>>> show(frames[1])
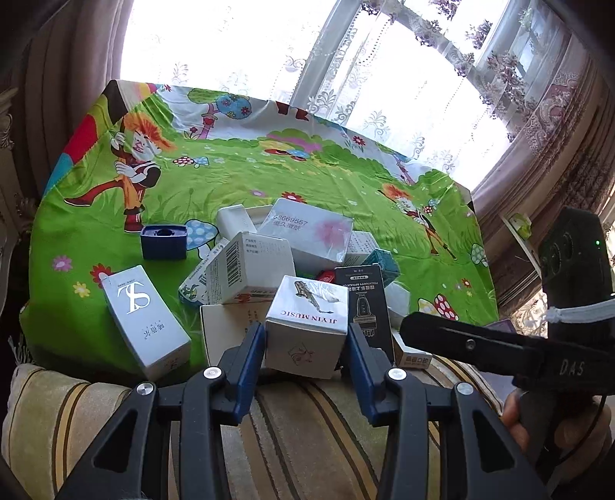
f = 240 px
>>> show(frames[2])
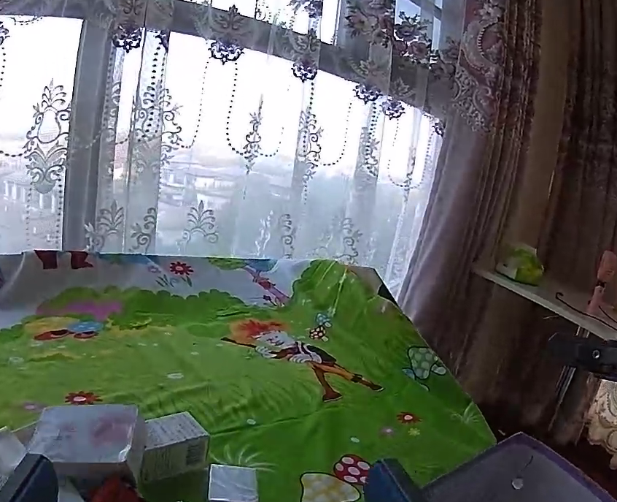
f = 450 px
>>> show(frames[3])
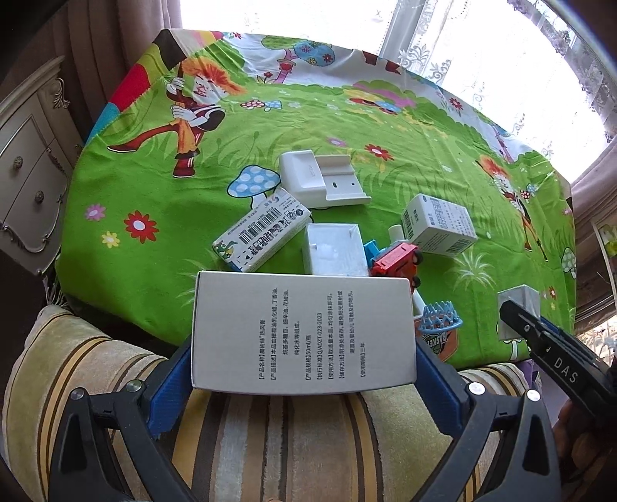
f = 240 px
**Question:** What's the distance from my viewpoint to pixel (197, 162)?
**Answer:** 226mm

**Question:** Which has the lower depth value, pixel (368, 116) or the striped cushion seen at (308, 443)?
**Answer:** the striped cushion seen at (308, 443)

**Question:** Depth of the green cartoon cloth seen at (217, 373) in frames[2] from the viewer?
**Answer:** 553mm

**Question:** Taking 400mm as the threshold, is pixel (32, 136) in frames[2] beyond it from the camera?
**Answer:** yes

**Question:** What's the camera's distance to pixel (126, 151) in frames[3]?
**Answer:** 180mm

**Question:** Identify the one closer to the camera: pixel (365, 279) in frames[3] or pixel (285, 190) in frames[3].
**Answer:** pixel (365, 279) in frames[3]

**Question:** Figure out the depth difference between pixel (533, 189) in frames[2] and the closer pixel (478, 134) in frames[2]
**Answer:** 328mm

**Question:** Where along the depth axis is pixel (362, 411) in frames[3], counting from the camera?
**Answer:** 111mm

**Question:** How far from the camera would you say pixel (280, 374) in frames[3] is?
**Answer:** 83mm

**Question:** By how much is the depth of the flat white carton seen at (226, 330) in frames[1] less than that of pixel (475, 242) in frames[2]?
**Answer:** 1120mm

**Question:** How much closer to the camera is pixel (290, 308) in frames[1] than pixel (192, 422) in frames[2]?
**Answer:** 259mm

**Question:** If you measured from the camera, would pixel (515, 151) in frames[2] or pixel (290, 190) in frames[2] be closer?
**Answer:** pixel (290, 190) in frames[2]

